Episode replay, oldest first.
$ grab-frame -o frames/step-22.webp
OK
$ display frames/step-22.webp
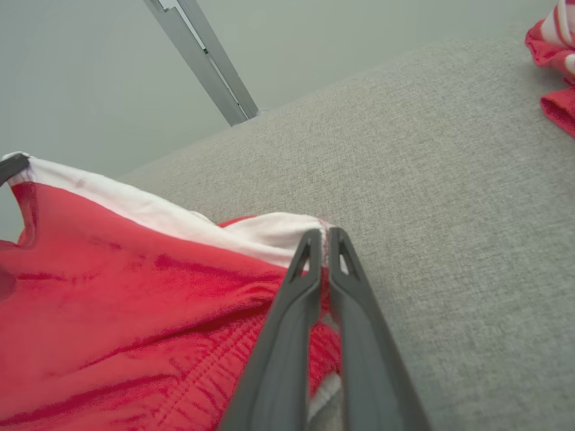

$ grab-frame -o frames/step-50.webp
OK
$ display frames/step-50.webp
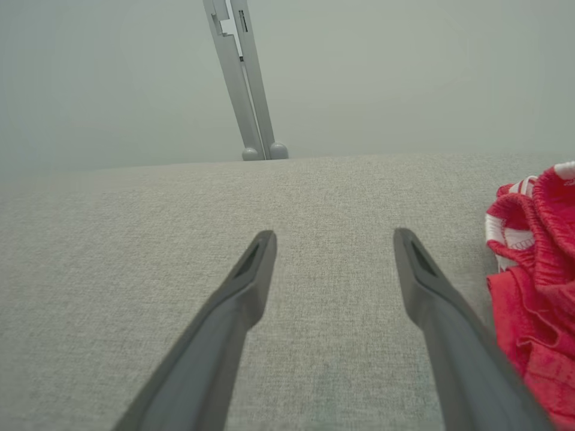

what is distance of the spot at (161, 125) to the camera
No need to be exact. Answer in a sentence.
It's roughly 70 centimeters from the lens.
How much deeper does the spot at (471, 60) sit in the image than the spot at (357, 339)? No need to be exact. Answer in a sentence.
The gap is 35 centimeters.
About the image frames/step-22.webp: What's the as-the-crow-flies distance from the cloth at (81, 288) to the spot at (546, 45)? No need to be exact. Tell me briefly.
Somewhere around 31 centimeters.
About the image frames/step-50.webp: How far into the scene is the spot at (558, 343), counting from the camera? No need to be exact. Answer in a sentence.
The spot at (558, 343) sits about 11 centimeters away.
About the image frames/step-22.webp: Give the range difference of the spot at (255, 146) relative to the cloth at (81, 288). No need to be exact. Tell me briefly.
Just about 6 centimeters.
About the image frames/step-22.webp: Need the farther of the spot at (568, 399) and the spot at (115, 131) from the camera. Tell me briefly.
Probably the spot at (115, 131).
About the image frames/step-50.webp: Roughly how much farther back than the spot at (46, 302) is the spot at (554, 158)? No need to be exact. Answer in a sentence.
That's about 7 centimeters.
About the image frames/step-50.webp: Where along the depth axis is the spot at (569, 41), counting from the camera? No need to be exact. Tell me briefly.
46 centimeters from the camera.
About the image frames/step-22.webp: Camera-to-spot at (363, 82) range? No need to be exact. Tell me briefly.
Close to 26 centimeters.
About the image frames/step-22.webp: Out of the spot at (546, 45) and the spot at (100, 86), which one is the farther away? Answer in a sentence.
The spot at (100, 86) is the farther one.
